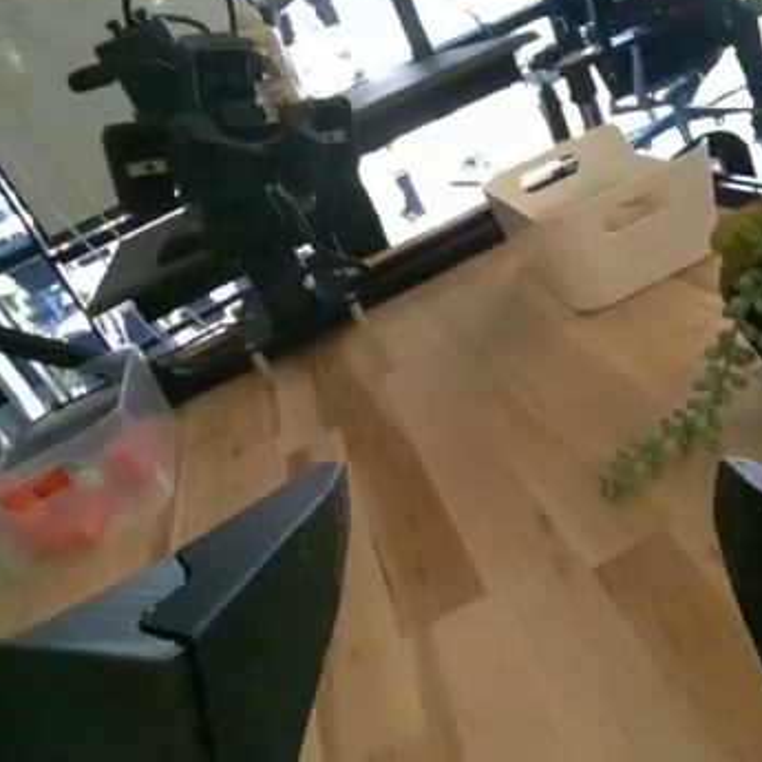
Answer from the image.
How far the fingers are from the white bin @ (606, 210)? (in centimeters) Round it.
41 centimetres
